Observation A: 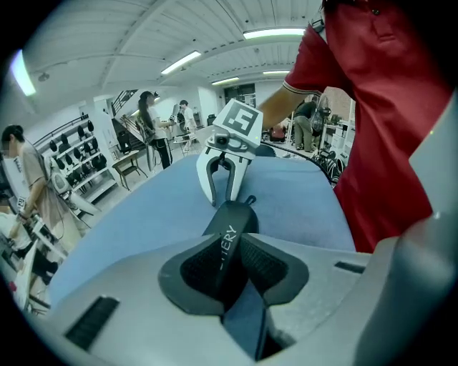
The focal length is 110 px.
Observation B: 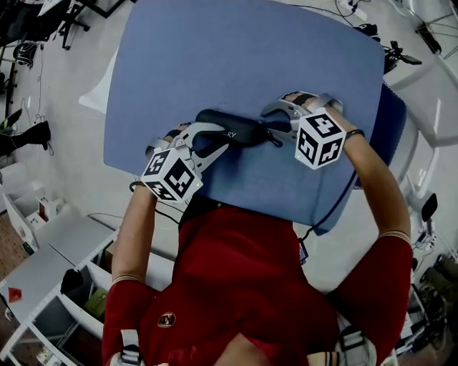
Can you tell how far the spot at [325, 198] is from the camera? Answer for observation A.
Estimated at 21.1 centimeters.
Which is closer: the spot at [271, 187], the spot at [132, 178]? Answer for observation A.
The spot at [271, 187].
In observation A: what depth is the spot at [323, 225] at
16.0 centimeters.
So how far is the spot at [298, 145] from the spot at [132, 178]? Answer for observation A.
~473.1 centimeters
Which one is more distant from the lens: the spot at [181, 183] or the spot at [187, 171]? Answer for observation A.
My answer is the spot at [187, 171].
